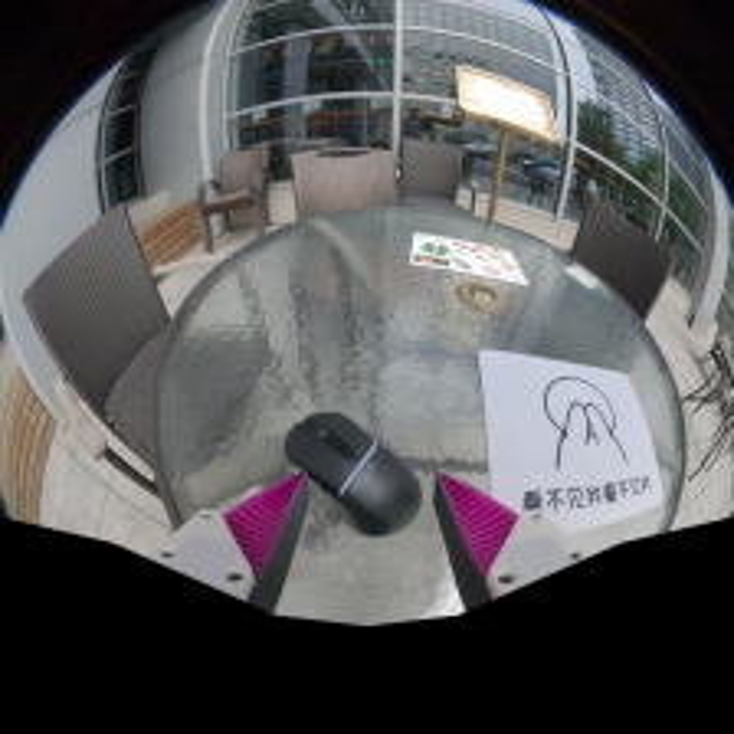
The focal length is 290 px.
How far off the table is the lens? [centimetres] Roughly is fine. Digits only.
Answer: 22
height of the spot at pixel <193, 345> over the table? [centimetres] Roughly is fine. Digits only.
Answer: 0
